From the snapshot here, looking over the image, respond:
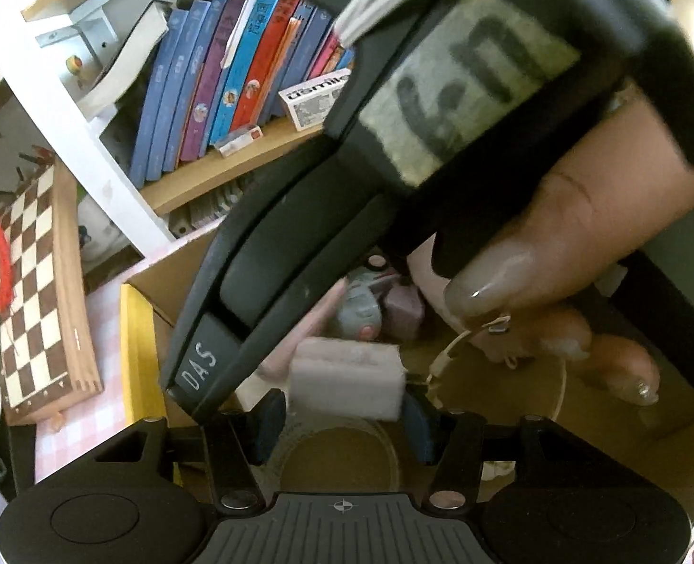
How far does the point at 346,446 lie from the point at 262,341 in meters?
0.159

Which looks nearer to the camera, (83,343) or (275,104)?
(83,343)

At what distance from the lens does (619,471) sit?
0.053 meters

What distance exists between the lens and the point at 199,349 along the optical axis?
6.9 cm

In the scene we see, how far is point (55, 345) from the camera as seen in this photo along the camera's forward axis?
237 millimetres

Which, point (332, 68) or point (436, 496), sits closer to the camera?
point (436, 496)

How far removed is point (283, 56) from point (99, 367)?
1.280ft

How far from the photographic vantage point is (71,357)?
0.792 ft

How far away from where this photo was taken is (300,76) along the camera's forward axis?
1.211 feet

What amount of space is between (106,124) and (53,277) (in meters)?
0.172

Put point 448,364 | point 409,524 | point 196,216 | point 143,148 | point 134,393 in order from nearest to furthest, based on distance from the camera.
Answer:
1. point 409,524
2. point 134,393
3. point 448,364
4. point 143,148
5. point 196,216

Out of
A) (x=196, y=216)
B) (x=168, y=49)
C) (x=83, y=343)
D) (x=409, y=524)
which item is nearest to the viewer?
(x=409, y=524)

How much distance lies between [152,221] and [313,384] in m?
0.315

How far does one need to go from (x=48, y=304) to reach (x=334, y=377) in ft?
0.991

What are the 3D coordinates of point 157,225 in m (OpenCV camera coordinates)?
(-0.213, -0.067, 0.356)

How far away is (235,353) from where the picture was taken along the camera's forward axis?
0.064 m

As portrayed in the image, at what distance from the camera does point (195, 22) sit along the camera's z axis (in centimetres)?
28.3

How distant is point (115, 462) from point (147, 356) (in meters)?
0.094

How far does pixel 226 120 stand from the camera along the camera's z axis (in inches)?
14.81

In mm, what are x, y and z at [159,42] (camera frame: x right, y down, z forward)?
(-204, -270, 284)

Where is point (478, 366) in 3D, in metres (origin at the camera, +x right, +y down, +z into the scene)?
(0.078, 0.049, 0.196)

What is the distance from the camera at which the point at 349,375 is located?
13.5 cm

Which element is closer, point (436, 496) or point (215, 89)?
point (436, 496)
